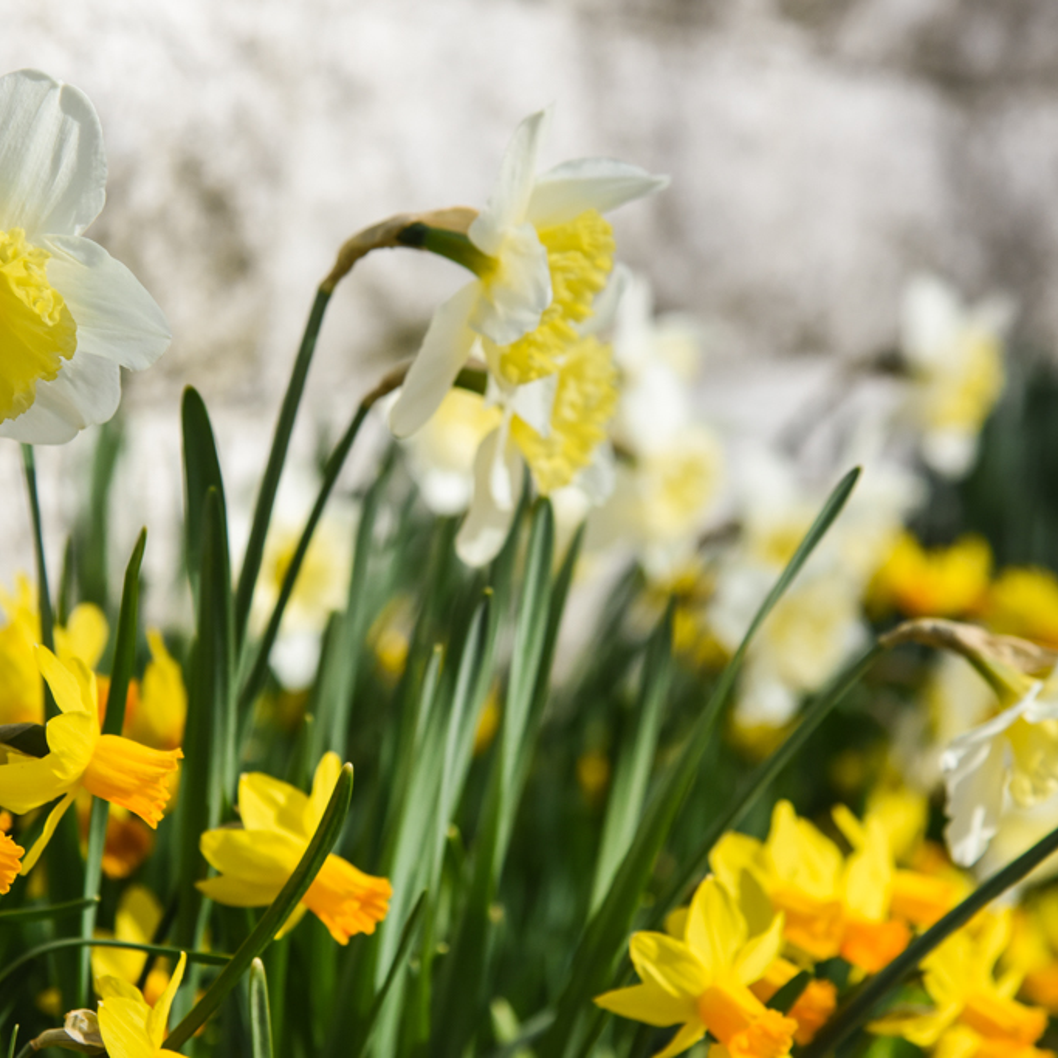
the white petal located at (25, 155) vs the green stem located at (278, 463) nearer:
the white petal
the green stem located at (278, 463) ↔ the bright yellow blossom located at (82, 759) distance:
4.3 in
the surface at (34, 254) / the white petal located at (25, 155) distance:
0.9 in
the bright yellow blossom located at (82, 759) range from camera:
12.7 in
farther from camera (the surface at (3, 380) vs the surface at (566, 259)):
the surface at (566, 259)
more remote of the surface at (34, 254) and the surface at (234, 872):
the surface at (234, 872)
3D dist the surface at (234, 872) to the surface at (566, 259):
7.1 in
